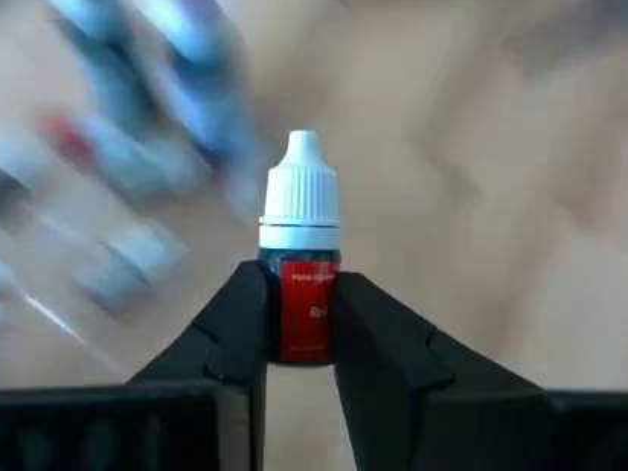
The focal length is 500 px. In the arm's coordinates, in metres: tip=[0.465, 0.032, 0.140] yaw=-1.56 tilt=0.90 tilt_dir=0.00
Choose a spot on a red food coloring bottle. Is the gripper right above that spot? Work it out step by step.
Red food coloring bottle: at (299, 265)
Spot straight below the gripper: (304, 287)
Gap right in the picture: about -0.002 m
Gap up in the picture: about -0.002 m
Picture right, in the arm's axes = (cos(yaw), sin(yaw)) = (cos(-1.56), sin(-1.56)) = (0.011, -1.000)
Picture up, in the arm's axes = (-sin(yaw), cos(yaw)) = (1.000, 0.011)
Move = gap right * picture right + gap up * picture up = -0.002 * (0.011, -1.000) + (-0.002) * (1.000, 0.011) = (-0.002, 0.002) m
Target = tip + move = (0.465, 0.032) + (-0.002, 0.002) = (0.463, 0.034) m
Length of the move = sqrt((-0.002)^2 + 0.002^2) = 0.003 m
Lined up (within 0.02 m)? 0.003 < 0.02, so yes
